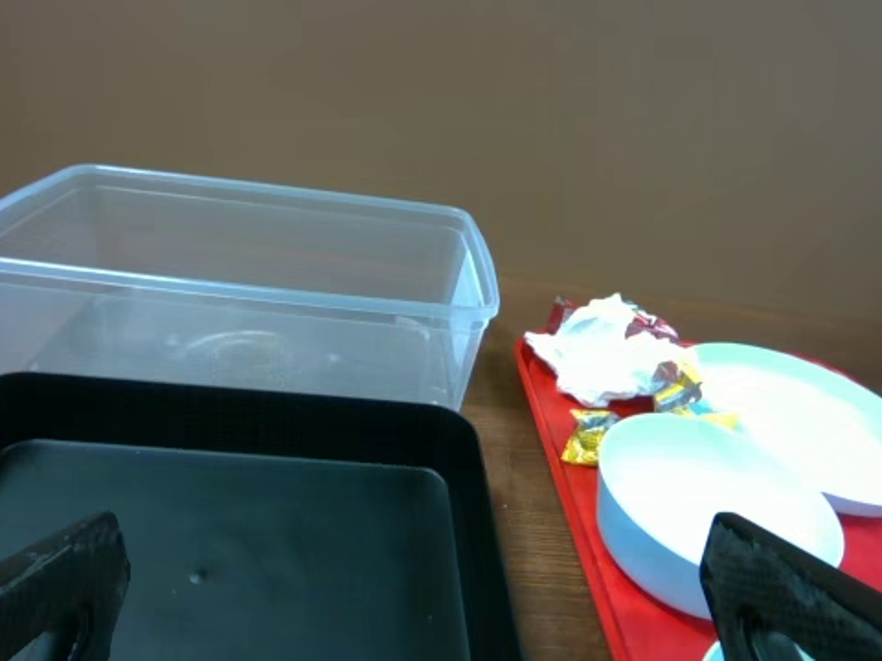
If a hook dragged the white tissue horizontally until it reached the nearer side edge of the picture, would it move left or right? Answer in JSON.

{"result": "right"}

Panning which way, right or left, would be sensible if you want the bowl seen at (686,470) centred in the shot? Answer in JSON.

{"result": "right"}

The white tissue would end up on which side, left or right, if the picture were turned through 360°? Answer in JSON.

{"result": "right"}

